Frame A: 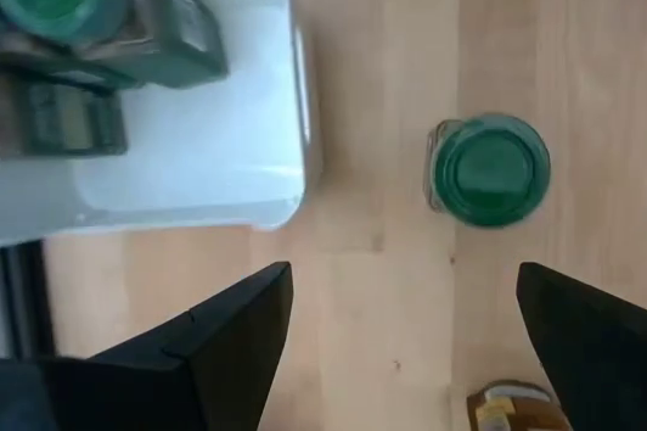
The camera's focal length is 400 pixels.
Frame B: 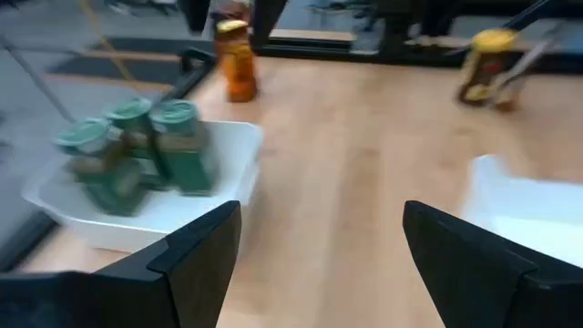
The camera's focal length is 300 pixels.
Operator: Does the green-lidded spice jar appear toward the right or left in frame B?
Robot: left
